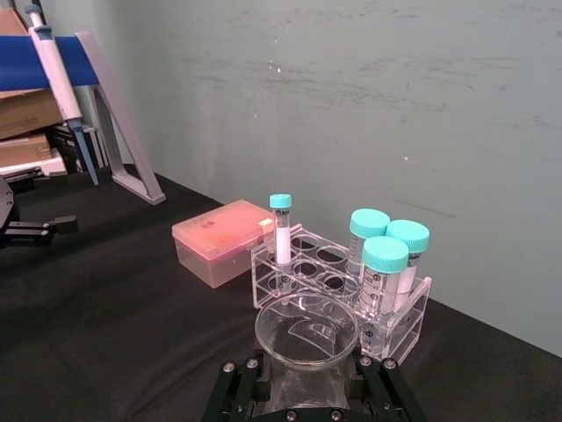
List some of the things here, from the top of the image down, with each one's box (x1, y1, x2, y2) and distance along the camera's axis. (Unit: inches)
- brown cardboard box: [0, 9, 62, 139]; 62.7 in
- pipette stand: [76, 32, 165, 205]; 21.8 in
- brown cardboard box: [0, 134, 52, 167]; 63.3 in
- centrifuge tube with teal cap: [270, 193, 292, 295]; 13.2 in
- pink plastic box: [172, 200, 273, 288]; 15.5 in
- centrifuge tube with teal cap: [346, 208, 391, 276]; 11.7 in
- centrifuge tube with teal cap: [386, 220, 430, 310]; 10.9 in
- centrifuge tube with teal cap: [355, 236, 409, 355]; 9.9 in

